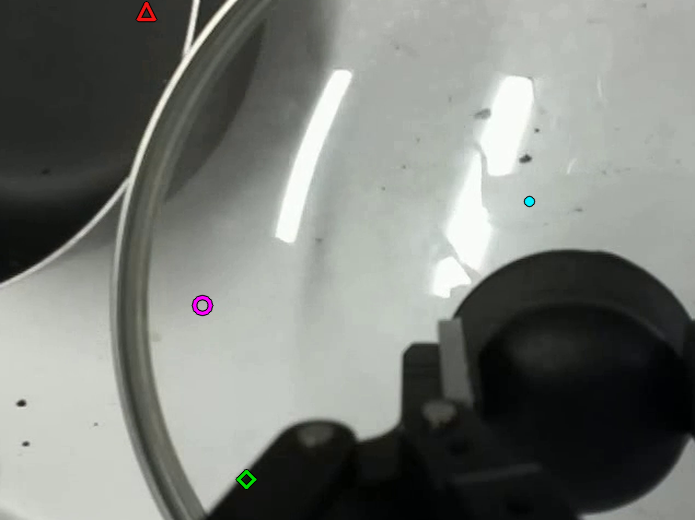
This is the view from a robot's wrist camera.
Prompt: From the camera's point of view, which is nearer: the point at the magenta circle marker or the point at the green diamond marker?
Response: The point at the green diamond marker.

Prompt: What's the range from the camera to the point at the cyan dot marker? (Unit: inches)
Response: 13 inches.

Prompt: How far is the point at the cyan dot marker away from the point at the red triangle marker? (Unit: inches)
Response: 7 inches.

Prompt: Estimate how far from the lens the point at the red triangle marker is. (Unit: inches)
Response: 14 inches.

